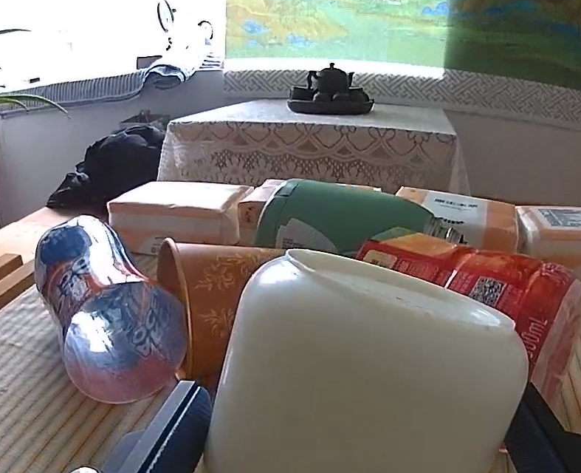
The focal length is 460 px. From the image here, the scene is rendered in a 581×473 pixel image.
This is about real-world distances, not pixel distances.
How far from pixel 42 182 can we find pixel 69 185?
2.790 ft

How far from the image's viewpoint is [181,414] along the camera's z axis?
0.319 feet

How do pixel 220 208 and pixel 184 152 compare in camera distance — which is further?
pixel 184 152

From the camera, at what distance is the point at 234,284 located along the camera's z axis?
0.695ft

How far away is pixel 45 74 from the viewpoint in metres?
2.401

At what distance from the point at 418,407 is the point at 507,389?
0.020 meters

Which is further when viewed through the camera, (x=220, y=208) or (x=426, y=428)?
(x=220, y=208)

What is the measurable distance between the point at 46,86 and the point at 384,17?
1626 mm

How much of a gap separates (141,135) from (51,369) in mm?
1306

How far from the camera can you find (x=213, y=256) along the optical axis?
21.9 centimetres

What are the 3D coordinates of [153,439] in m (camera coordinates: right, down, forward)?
(-0.030, 0.042, 0.086)

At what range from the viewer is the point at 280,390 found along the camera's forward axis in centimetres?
8.3

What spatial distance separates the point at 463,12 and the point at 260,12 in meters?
0.763

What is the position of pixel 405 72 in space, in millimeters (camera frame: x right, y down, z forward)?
(407, -610, 1558)

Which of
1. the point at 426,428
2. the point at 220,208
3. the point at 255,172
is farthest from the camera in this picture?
the point at 255,172

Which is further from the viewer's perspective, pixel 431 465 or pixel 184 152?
pixel 184 152

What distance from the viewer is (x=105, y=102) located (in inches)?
74.76

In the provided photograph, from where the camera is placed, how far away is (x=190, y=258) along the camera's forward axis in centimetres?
20.9

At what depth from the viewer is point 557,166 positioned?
151.0 centimetres

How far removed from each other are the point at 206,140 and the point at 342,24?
0.811 metres

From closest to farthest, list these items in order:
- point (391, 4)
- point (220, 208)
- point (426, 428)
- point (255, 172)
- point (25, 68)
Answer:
point (426, 428) → point (220, 208) → point (255, 172) → point (391, 4) → point (25, 68)

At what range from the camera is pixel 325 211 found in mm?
279

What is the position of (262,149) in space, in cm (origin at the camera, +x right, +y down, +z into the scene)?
(-6.9, -20.6, 107.4)
